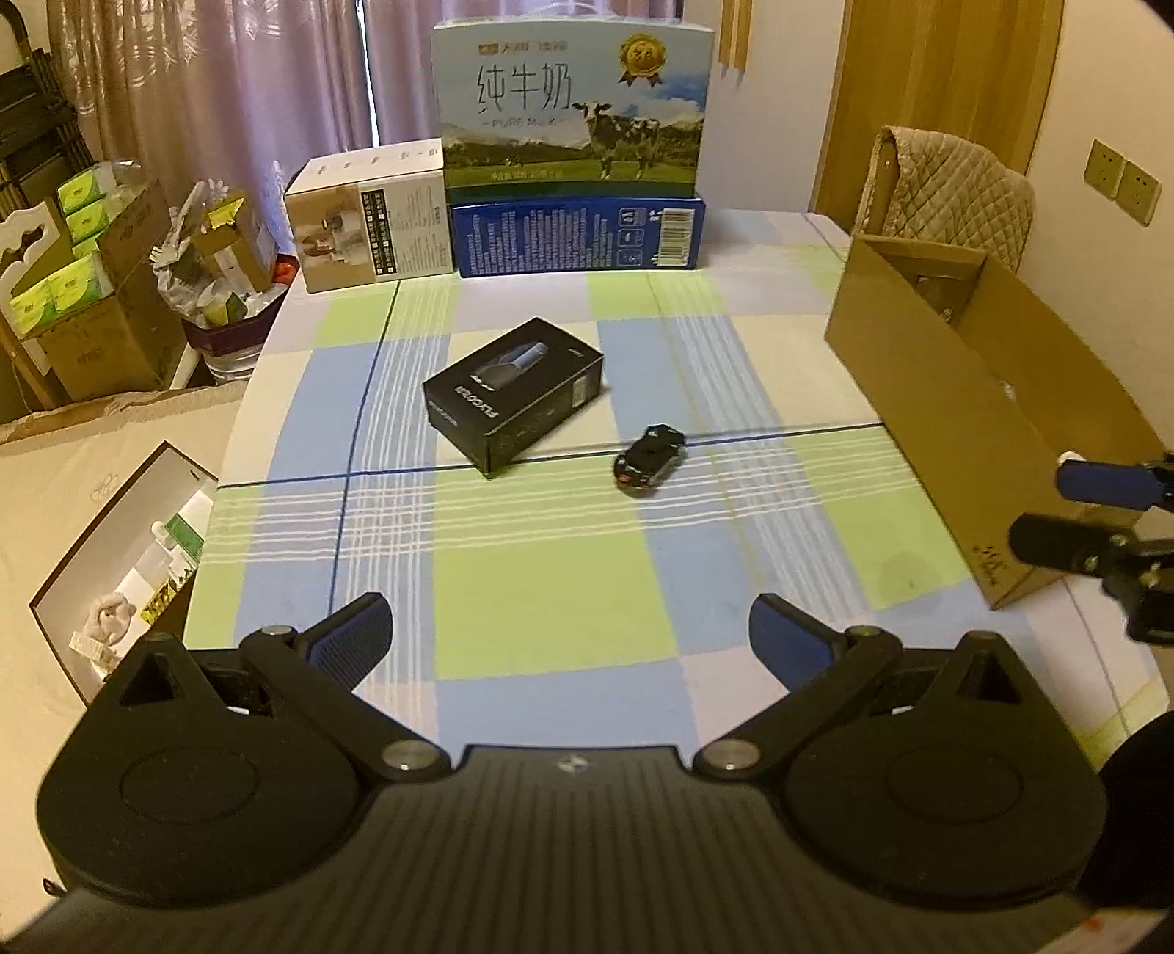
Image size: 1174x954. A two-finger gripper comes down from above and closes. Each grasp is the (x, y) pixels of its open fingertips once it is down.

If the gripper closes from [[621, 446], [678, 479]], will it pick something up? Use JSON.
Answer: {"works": true}

